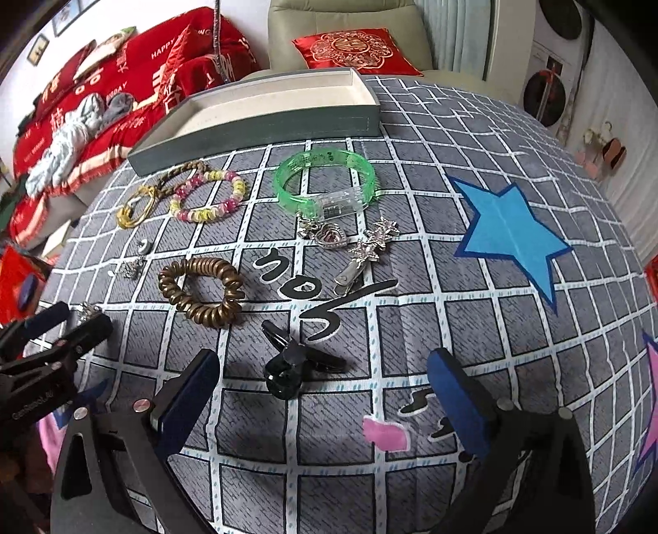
The z-distance from the camera to the spot at pixel 323,303 is 13.5 cm.
The range from the camera to the spot at pixel 200,429 is 10.1 cm.
The camera is separated from the spot at pixel 401,396 by 10.7 cm.
From the viewpoint of this photo, the spot at pixel 276,417 is 10.5 cm away.
From the viewpoint of this photo, the spot at pixel 225,356 is 12.2 cm away.
